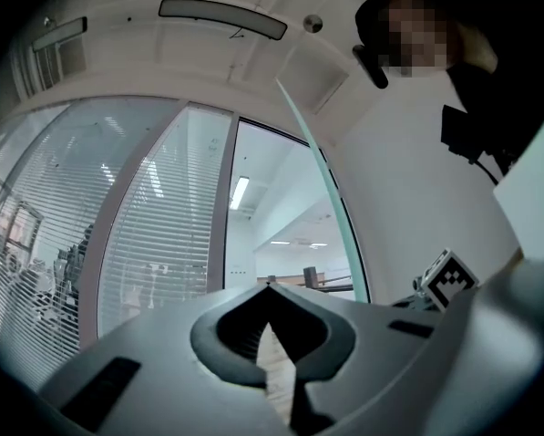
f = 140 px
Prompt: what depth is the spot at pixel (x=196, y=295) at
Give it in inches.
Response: 15.4

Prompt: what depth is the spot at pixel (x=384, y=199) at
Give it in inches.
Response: 36.9

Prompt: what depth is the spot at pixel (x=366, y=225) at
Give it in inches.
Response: 39.5

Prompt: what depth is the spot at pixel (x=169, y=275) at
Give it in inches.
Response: 14.9

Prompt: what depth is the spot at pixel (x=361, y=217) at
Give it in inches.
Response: 40.1

